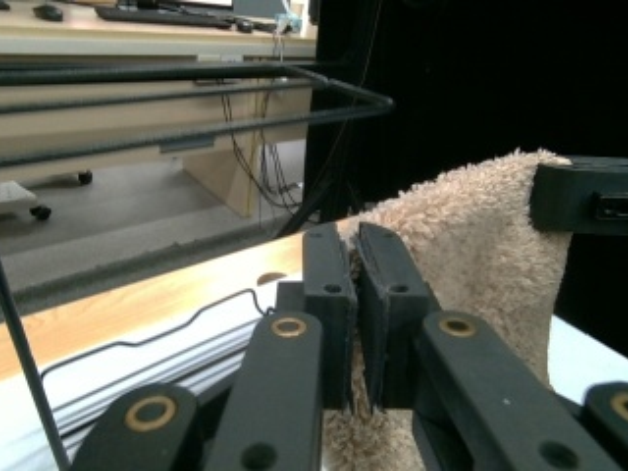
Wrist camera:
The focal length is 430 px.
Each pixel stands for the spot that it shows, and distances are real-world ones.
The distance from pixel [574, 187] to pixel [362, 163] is 1.4 meters.
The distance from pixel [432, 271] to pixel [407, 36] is 1.4 meters.
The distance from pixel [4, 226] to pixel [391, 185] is 1.4 meters.
